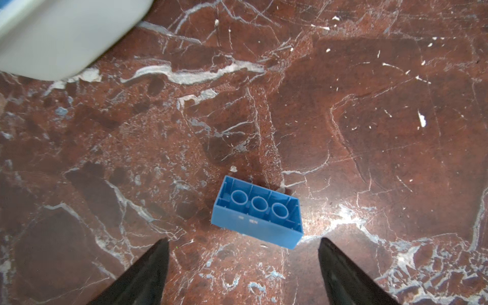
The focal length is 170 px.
1. Estimate the blue brick located at <255, 211>'s real width, not how big it looks in the image. Report lengths in millimeters.
36
2. Report the longest visible dimension of the blue brick located at <255, 211>. Report lengths in millimeters.
64
3. The blue brick located at <255, 211> is how far from the camera in millimeters?
124
